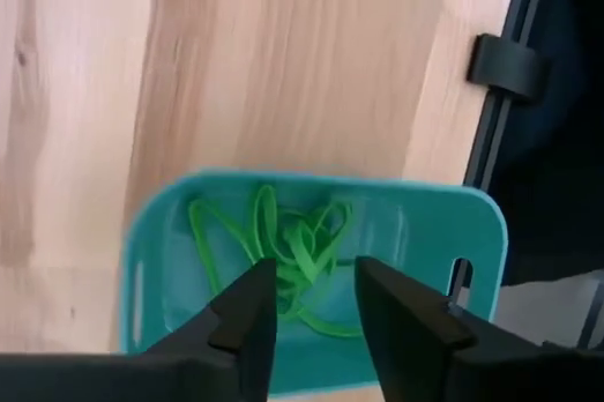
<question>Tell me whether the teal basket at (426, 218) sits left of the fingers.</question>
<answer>No</answer>
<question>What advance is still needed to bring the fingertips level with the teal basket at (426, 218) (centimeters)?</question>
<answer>8.4 centimeters</answer>
